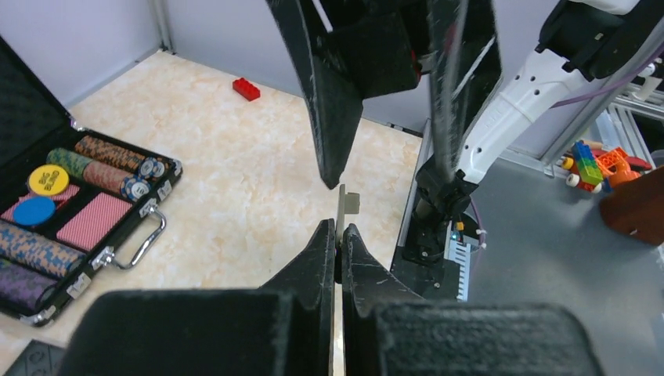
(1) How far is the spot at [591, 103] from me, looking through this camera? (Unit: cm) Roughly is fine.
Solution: I'd say 69 cm.
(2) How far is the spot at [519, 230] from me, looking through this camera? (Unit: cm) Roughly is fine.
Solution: I'd say 66 cm.
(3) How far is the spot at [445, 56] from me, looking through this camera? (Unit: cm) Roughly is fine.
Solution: I'd say 14 cm.
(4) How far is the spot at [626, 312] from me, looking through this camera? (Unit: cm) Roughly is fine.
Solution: I'd say 58 cm.
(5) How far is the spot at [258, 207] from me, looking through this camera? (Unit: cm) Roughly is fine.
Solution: I'd say 60 cm.
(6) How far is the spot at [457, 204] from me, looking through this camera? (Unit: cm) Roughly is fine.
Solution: I'd say 52 cm.
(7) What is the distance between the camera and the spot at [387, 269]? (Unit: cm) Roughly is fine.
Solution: Approximately 56 cm.
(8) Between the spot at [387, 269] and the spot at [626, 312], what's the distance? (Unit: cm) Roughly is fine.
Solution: About 42 cm, straight-line.
